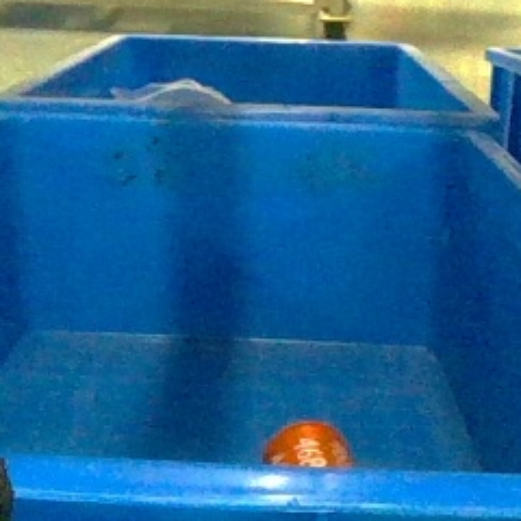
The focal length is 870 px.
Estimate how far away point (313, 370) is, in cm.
58.1
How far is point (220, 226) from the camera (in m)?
0.59
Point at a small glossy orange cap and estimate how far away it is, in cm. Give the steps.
Location: (305, 446)
Endpoints: (268, 443), (350, 443)
Size in pixels = 350 - 268 = 82 px
Physical size: about 4.1 cm
Distance = focal length * physical size / size in pixels = 870 * 4.1 / 82 = 43.5 cm
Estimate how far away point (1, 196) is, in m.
0.56
